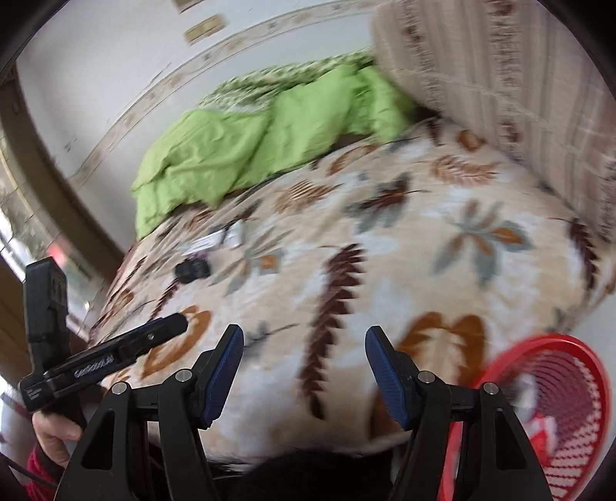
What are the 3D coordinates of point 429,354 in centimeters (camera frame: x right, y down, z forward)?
(12.1, 8.5, 19.4)

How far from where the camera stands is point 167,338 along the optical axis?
0.171 meters

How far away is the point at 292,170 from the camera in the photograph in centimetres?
65.5

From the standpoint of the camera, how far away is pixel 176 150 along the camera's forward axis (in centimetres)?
61.2

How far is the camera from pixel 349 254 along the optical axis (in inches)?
12.86

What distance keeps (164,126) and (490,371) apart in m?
1.259

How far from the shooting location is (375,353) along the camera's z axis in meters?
0.100

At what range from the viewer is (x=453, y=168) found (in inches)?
14.46

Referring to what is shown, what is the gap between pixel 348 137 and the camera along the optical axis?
655 millimetres

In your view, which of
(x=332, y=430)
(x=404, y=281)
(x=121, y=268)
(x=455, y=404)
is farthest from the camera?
(x=121, y=268)

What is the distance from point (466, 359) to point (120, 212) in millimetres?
1521

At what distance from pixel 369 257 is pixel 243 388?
23.0 centimetres

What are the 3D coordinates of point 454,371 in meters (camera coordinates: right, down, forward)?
(0.143, 0.100, 0.176)

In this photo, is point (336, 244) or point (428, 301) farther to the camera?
point (336, 244)

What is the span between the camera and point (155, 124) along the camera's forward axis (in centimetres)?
77.8

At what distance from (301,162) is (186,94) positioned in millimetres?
670

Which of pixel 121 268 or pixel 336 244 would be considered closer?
pixel 336 244

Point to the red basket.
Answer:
[558,390]
